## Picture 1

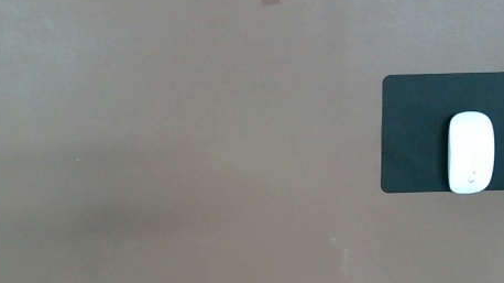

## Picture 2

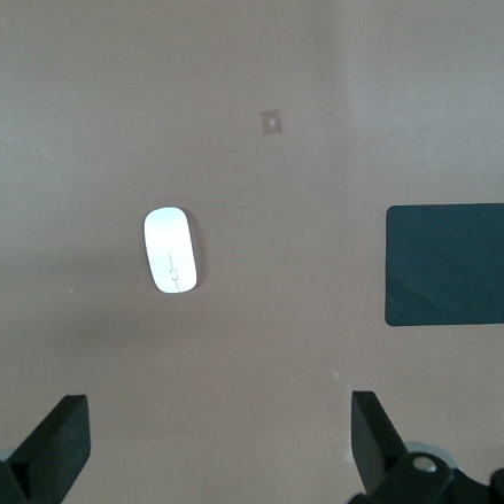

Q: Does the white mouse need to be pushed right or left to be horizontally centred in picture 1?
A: Left.
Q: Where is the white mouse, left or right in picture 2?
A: Left.
